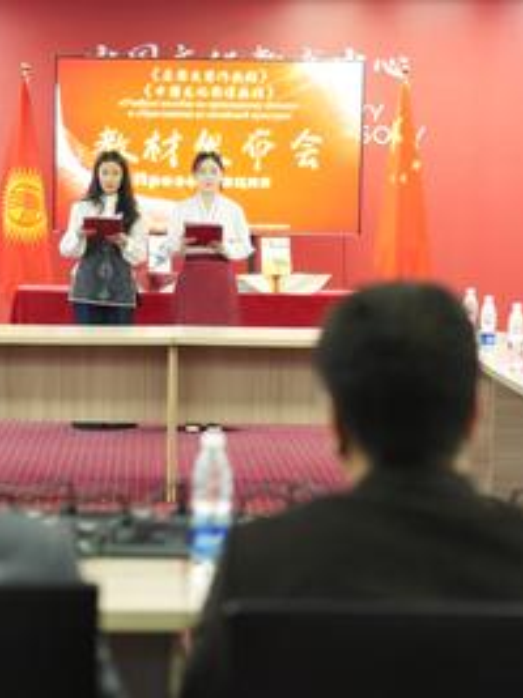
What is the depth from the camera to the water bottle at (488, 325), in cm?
820.0
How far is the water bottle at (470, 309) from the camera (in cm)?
890.0
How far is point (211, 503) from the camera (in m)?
3.237
